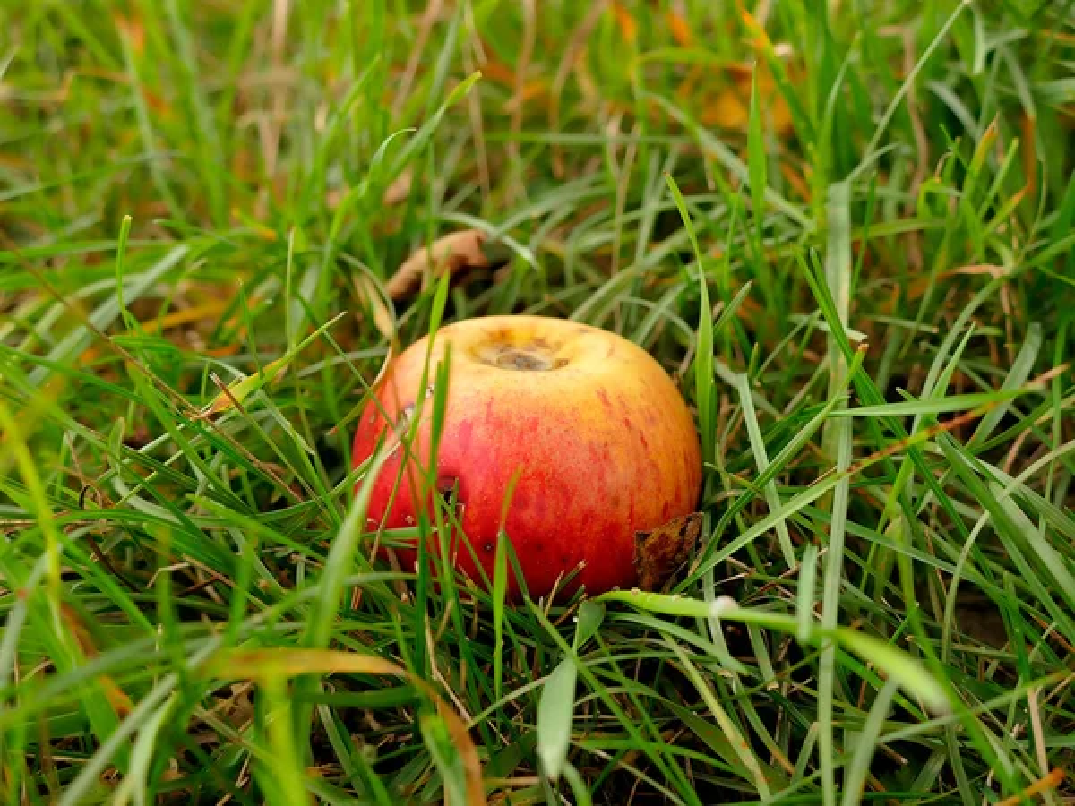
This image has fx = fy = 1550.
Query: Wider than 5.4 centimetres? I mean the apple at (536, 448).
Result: Yep.
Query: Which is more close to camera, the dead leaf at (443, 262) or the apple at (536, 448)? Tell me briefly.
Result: the apple
